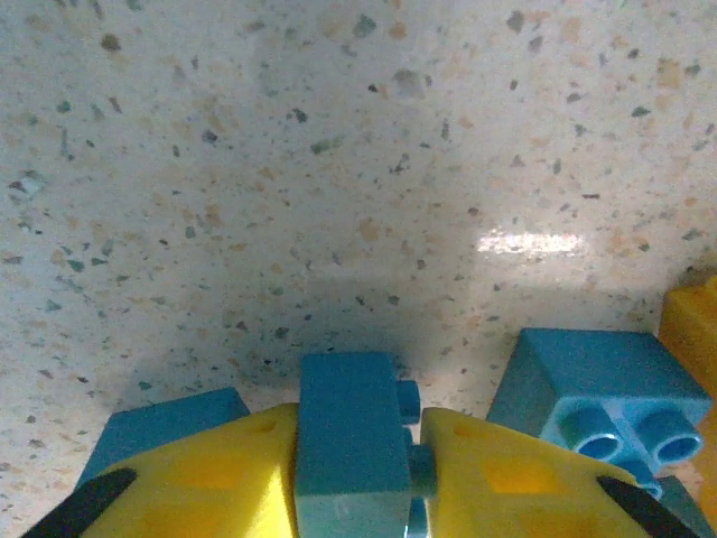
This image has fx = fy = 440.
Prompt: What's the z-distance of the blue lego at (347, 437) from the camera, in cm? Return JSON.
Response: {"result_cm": 7.7}

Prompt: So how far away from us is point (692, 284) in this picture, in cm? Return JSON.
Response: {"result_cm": 9.0}

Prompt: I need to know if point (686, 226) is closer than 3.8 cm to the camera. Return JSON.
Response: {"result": false}

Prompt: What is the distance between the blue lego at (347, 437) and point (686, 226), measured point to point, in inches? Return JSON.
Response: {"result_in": 2.9}

